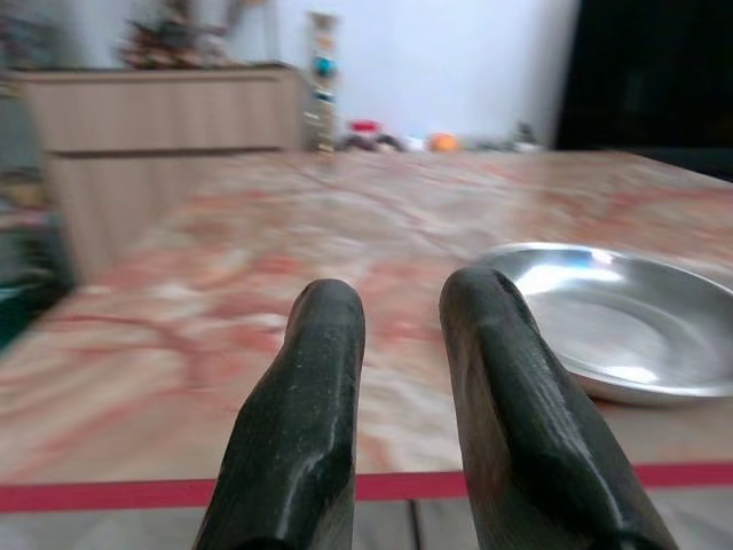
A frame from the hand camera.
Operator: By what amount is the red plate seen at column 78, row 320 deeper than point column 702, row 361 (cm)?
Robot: I don't see a red plate.
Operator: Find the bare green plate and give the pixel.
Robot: I don't see the bare green plate anywhere in the frame.
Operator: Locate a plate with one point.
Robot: column 620, row 315
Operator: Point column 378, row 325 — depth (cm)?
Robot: Approximately 34.6 centimetres.
